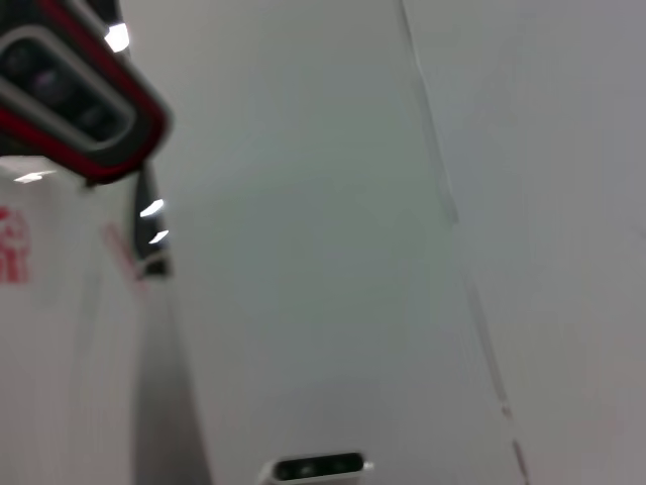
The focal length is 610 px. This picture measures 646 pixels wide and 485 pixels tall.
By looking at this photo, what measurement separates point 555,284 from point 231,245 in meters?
0.422

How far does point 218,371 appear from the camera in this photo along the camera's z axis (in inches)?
30.89

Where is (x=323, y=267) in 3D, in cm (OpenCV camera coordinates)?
(-0.8, 3.1, 80.5)

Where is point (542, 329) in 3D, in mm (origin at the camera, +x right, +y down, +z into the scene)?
(269, 109, 778)

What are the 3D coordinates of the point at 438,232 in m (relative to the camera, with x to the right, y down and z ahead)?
(0.142, -0.014, 0.797)

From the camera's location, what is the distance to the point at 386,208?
805mm

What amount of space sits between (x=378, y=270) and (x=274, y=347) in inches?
6.69

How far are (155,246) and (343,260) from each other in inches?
9.78

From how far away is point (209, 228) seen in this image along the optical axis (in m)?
0.808

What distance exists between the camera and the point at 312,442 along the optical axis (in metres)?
0.790

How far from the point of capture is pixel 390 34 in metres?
0.830

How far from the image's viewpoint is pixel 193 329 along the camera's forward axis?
2.597 ft

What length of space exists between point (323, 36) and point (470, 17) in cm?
19.9

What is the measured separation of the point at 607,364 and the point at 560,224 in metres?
0.182

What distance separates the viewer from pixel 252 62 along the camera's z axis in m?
0.836

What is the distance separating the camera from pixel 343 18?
0.837 metres

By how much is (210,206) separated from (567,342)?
0.491 m

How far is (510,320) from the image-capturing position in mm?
782
